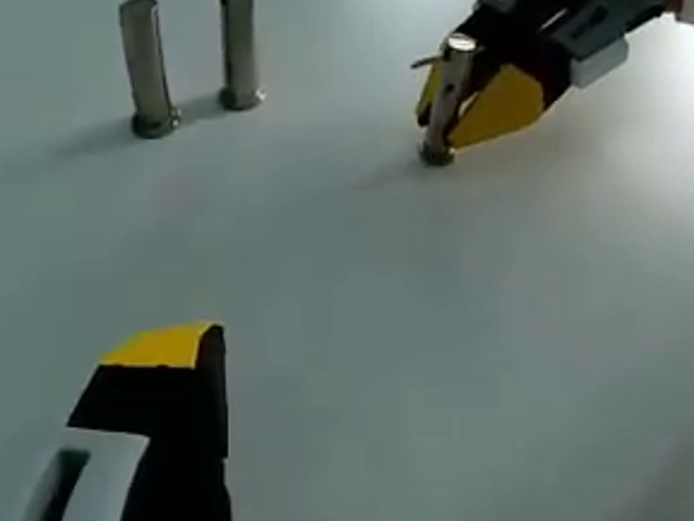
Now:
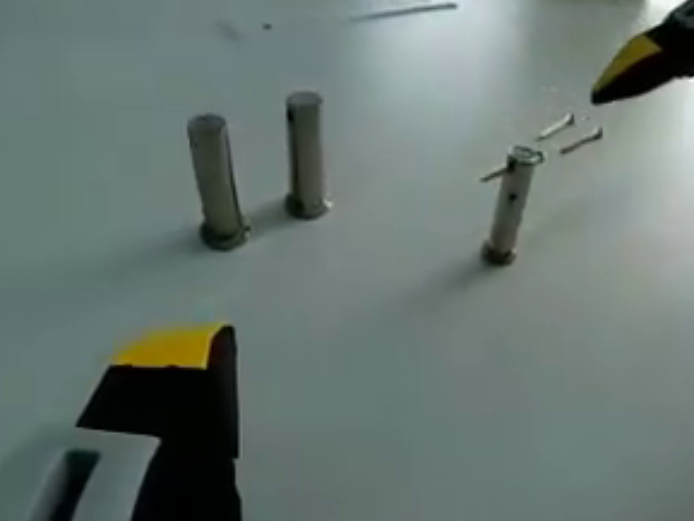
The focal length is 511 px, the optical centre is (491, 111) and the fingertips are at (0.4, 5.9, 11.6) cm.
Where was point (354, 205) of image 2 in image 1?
[292, 99]
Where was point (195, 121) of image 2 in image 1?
[127, 4]
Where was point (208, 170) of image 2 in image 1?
[138, 54]
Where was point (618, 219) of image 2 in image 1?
[572, 137]
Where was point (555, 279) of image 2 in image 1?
[500, 187]
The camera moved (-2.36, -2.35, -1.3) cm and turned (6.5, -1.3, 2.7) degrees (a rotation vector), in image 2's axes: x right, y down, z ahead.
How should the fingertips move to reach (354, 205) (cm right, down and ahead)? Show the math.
In image 1: (292, 99)
Lens distortion: too large to triangulate
Estimated depth ≈ 27.3 cm
Right of the camera ≈ -7.6 cm
Down from the camera ≈ 5.2 cm
Offset = (right, down, depth) − fingertips = (-7.6, 5.2, 27.3) − (0.4, 5.9, 11.6) = (-8.0, -0.7, 15.7) cm
If I closed now, would that point be between the fingertips? no
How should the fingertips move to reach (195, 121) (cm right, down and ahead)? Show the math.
In image 1: (127, 4)
Lens distortion: too large to triangulate
Estimated depth ≈ 20.1 cm
Right of the camera ≈ -13.2 cm
Down from the camera ≈ 0.4 cm
Offset = (right, down, depth) − fingertips = (-13.2, 0.4, 20.1) − (0.4, 5.9, 11.6) = (-13.6, -5.5, 8.5) cm
If I closed now, would that point be between the fingertips? no
